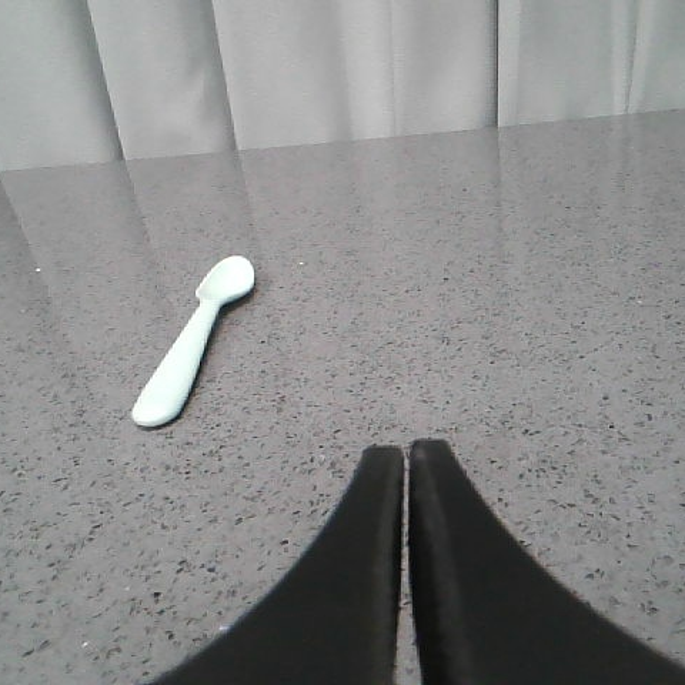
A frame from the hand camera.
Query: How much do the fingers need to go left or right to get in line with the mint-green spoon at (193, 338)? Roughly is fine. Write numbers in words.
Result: Left ten centimetres.
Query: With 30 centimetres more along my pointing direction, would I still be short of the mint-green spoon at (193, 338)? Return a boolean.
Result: False
